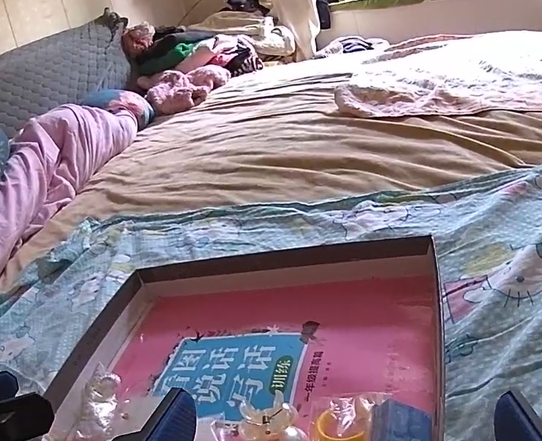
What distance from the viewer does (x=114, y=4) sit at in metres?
2.229

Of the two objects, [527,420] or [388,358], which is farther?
[388,358]

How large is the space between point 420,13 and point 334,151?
231.0 cm

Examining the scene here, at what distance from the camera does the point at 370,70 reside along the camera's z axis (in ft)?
3.691

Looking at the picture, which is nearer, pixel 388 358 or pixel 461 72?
pixel 388 358

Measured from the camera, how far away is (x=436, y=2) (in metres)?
2.292

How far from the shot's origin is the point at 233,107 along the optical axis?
4.079 ft

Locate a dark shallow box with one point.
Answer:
(433, 313)

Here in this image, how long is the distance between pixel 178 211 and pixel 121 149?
0.743 m

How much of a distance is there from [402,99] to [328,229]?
0.441 m

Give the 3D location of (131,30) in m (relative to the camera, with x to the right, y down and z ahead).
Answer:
(-0.813, -1.073, 2.066)

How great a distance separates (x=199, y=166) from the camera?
31.55 inches

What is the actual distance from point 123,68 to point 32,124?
121.4cm

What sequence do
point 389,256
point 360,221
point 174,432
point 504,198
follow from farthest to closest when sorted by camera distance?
1. point 360,221
2. point 504,198
3. point 389,256
4. point 174,432

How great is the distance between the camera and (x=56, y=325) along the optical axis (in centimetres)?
47.3

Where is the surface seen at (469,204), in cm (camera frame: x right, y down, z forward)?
(20.0, -2.0, 38.9)

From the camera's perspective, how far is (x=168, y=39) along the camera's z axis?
79.98 inches

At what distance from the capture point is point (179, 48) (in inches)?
78.34
